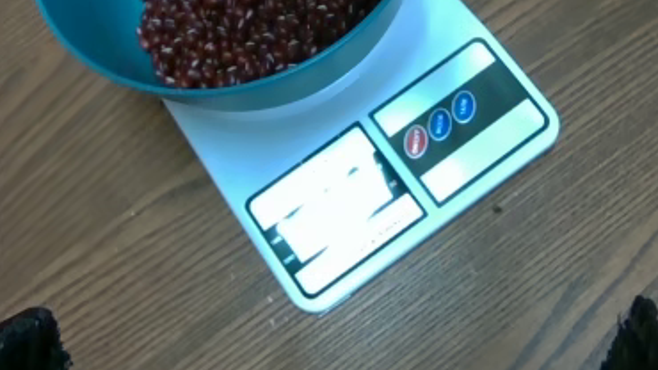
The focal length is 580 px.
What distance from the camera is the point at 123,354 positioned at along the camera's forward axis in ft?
0.950

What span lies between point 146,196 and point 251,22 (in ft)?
0.363

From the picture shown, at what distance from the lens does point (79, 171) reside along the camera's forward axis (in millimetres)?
318

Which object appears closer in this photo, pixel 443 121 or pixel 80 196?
pixel 443 121

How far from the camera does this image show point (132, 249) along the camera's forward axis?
11.90 inches

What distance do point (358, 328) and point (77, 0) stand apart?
192mm

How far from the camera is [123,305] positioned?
29.6 cm

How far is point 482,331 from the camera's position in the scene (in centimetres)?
26.5

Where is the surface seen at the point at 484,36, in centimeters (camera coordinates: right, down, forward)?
(7.7, -7.3, 27.8)

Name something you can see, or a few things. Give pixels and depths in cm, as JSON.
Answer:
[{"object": "flat white square kitchen scale", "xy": [363, 198], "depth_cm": 27.1}]

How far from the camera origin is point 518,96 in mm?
270

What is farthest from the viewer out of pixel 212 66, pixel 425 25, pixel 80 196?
pixel 80 196

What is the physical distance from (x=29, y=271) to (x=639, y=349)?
0.299m

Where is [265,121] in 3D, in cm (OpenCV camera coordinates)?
(-3.1, -3.2, 28.5)

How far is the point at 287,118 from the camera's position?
28.4 cm

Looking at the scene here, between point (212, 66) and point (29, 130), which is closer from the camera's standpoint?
point (212, 66)

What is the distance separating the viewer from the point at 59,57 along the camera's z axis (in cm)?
33.9

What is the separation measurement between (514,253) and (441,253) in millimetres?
34
